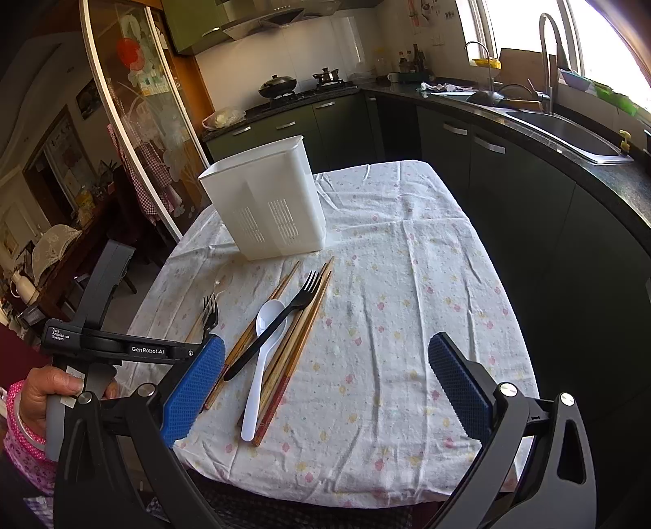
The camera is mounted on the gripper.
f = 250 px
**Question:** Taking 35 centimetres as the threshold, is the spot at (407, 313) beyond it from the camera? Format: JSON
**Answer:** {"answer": false}

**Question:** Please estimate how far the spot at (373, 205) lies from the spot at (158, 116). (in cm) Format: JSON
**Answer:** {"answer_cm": 152}

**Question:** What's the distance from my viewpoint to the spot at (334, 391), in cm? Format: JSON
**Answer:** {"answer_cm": 22}

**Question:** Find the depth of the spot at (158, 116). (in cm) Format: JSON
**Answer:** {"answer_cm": 108}

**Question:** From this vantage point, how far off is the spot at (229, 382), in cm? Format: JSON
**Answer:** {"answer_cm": 25}

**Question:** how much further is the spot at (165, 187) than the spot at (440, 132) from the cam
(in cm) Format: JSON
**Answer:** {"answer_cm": 39}

